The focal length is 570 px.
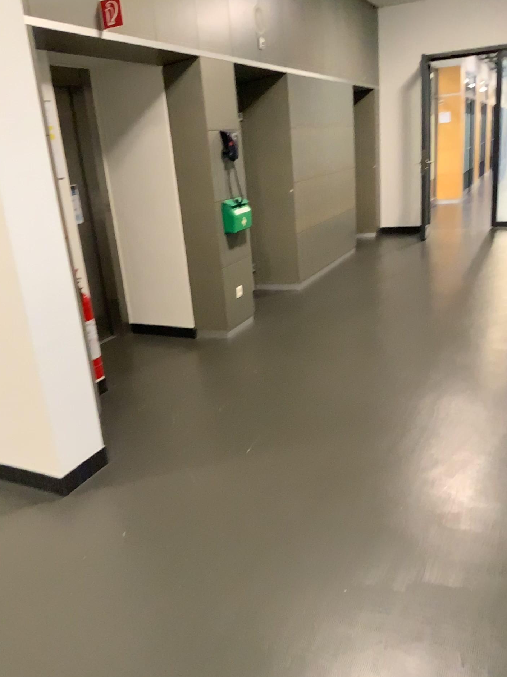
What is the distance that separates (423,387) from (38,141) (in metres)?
2.51

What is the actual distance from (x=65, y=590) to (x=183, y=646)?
21.4 inches

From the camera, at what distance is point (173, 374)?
159 inches

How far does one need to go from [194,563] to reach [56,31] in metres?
2.59

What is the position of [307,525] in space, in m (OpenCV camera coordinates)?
(0.22, 0.74, 2.31)

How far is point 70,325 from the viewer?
2.63m

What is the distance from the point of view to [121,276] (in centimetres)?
481

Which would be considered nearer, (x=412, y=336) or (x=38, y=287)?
(x=38, y=287)

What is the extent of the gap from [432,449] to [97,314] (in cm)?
314

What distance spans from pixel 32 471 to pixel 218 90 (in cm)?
308

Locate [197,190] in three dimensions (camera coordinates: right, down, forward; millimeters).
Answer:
(-428, -1127, 4364)

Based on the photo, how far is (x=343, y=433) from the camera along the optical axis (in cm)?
303

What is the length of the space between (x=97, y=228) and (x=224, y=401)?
205 centimetres

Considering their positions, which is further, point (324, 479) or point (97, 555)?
point (324, 479)

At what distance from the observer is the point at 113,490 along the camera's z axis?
2.68 m

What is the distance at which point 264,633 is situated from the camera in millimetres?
1813

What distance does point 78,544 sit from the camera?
2.32 metres

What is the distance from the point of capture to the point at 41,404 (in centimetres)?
253

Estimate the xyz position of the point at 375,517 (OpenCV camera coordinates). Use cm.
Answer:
(49, 72, 233)

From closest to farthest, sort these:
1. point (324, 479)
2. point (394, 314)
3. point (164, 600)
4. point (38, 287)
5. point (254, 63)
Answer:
point (164, 600) < point (38, 287) < point (324, 479) < point (254, 63) < point (394, 314)

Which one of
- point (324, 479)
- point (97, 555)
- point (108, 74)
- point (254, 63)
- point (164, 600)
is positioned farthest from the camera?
point (254, 63)

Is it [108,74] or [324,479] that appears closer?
[324,479]

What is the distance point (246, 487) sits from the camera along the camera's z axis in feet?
8.56
